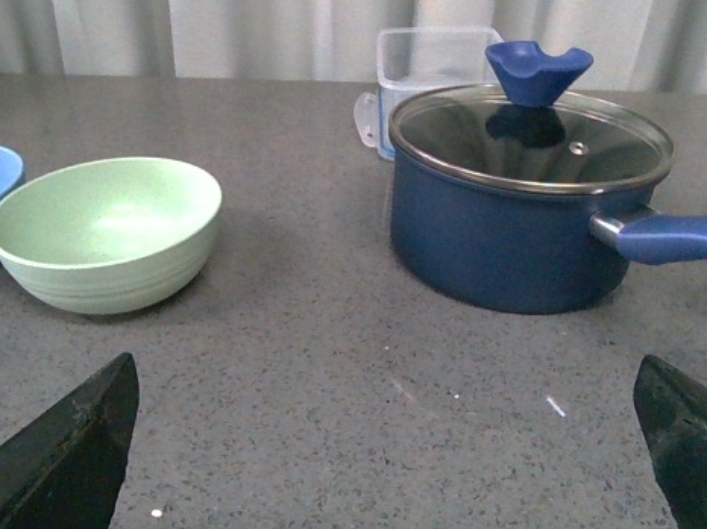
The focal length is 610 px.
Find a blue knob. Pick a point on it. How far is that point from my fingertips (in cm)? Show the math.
Where the fingertips would meet: pixel (372, 370), depth: about 10.0 cm
Blue knob: pixel (534, 76), depth: about 34.4 cm
Ahead = object depth - fingertip depth = 34.4 - 10.0 = 24.4 cm
Right of the fingertips: about 11.2 cm
Down from the fingertips: about -11.3 cm
Distance = sqrt(ahead^2 + right^2 + down^2) = sqrt(24.4^2 + 11.2^2 + (-11.3)^2) = 29.1 cm
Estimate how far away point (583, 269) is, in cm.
34.5
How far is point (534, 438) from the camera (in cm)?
28.4
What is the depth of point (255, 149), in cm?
58.2
